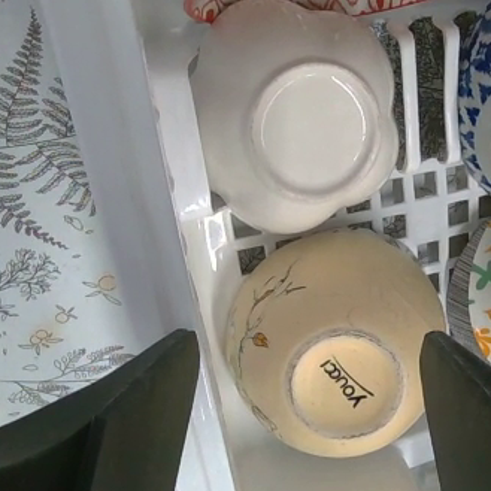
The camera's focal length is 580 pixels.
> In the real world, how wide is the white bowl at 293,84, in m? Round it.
0.08 m, roughly.
